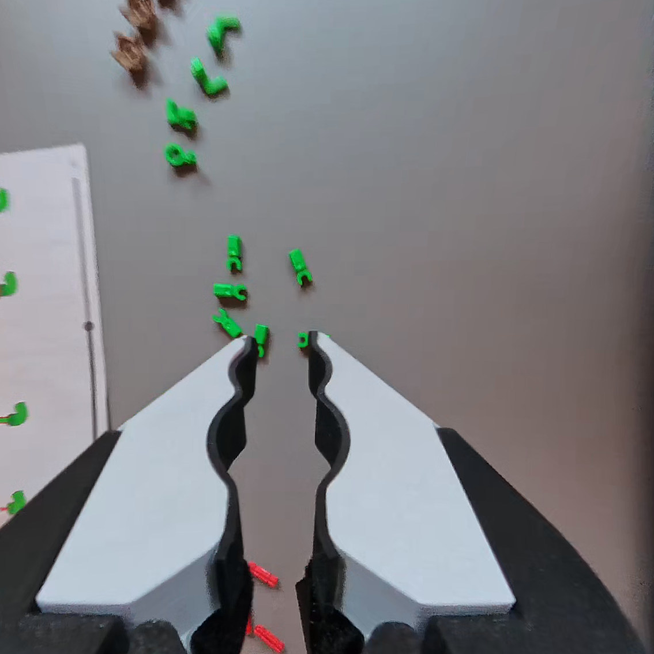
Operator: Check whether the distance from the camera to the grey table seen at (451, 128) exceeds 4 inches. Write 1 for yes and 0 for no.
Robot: 1
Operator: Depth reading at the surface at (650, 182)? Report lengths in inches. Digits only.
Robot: 8.0
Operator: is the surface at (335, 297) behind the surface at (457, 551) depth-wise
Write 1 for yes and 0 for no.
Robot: 1
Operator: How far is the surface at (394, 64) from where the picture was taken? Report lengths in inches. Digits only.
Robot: 8.3
